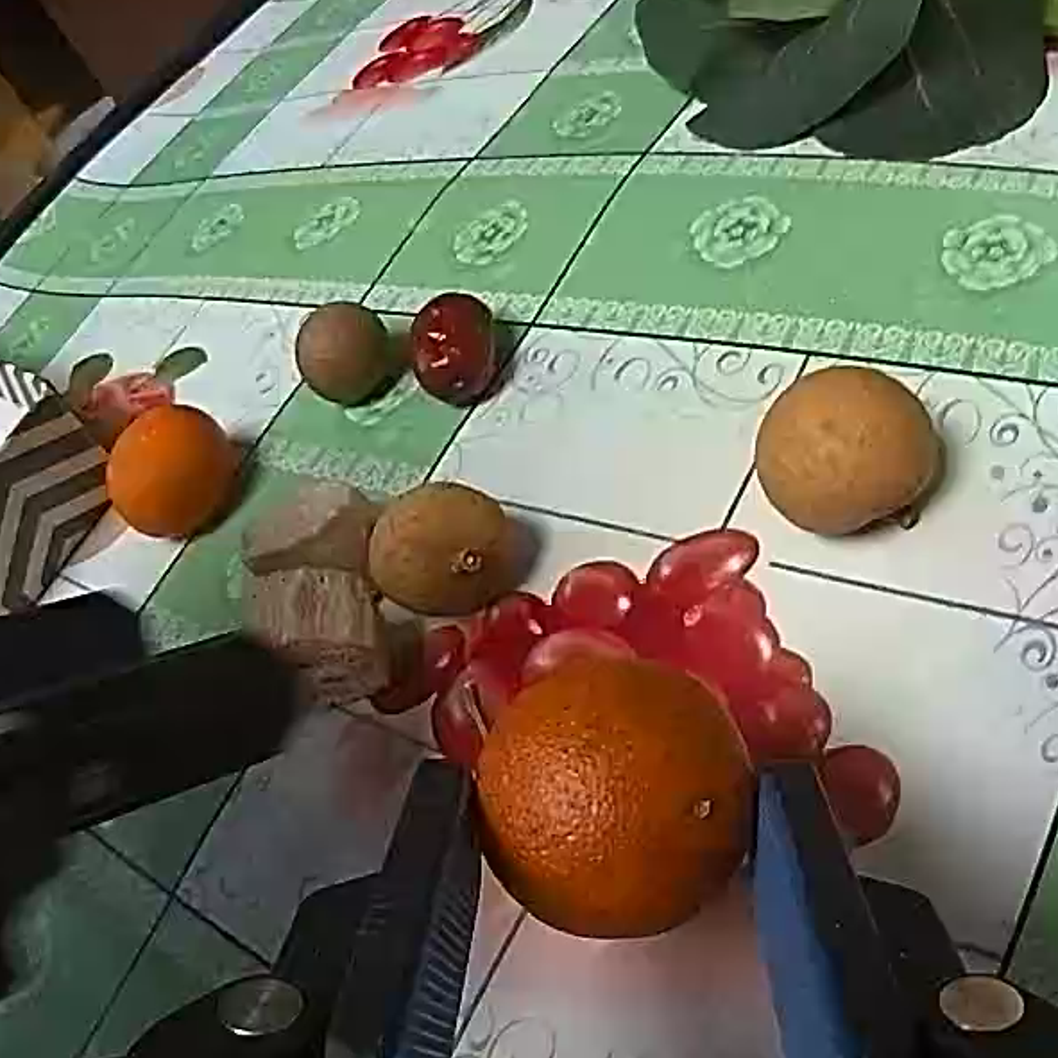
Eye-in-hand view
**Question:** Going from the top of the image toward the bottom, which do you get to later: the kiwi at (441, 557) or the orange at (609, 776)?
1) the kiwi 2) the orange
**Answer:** 2

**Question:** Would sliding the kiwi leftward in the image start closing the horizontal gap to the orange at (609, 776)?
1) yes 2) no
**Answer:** 2

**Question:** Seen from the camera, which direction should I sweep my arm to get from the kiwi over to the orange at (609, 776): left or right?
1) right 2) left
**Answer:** 1

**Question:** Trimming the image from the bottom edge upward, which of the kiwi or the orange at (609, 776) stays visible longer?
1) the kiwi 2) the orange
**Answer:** 1

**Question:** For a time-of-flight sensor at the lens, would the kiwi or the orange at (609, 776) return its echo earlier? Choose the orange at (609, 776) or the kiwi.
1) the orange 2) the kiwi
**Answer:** 1

